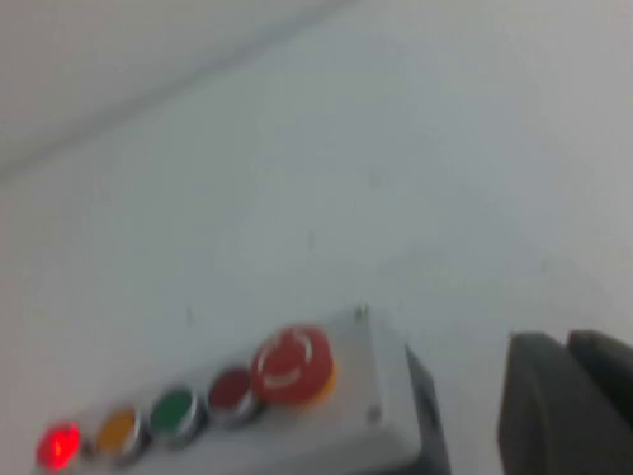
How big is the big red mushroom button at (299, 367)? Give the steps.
Physical size ~ 3.6 cm
Edge pixels: (253, 367), (334, 367)
Size in pixels = 334 - 253 = 81 px
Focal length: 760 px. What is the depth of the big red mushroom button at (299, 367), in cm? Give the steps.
Depth = focal length * physical size / size in pixels = 760 * 3.6 / 81 = 33.8 cm
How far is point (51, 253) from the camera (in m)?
0.76
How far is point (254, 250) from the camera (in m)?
0.56
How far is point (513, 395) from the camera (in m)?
0.11
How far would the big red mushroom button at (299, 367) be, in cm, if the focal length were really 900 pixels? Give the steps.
Depth = focal length * physical size / size in pixels = 900 * 3.6 / 81 = 40.0 cm
